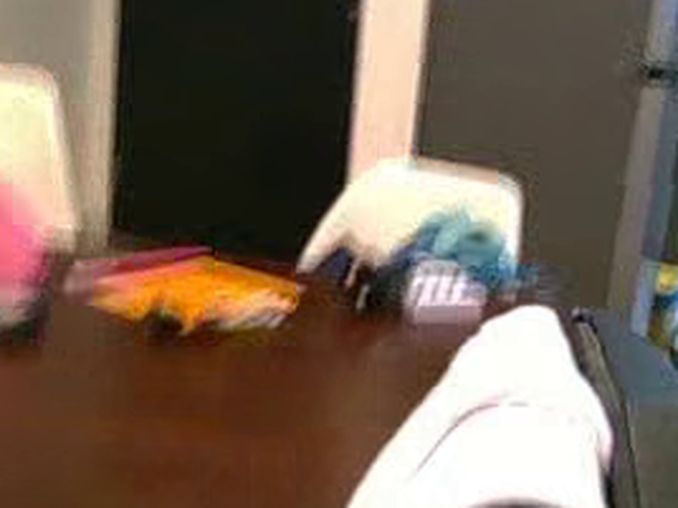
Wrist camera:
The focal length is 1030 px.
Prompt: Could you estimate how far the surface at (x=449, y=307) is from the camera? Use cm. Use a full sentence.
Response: In camera coordinates, the surface at (x=449, y=307) has a depth of 84.7 cm.

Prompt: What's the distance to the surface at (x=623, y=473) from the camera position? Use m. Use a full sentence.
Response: Along the camera's viewing axis, the surface at (x=623, y=473) is 0.078 m out.

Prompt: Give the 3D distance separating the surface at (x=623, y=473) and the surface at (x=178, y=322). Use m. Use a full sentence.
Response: In the real scene, the surface at (x=623, y=473) and the surface at (x=178, y=322) are separated by 0.733 m, point to point.

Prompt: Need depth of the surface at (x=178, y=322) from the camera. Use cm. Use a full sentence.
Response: From the viewpoint of this photo, the surface at (x=178, y=322) is 79.6 cm away.

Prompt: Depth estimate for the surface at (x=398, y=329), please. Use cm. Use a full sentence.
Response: Measured from the camera, the surface at (x=398, y=329) is 81.8 cm away.

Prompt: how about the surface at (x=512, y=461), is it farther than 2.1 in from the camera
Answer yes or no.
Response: yes

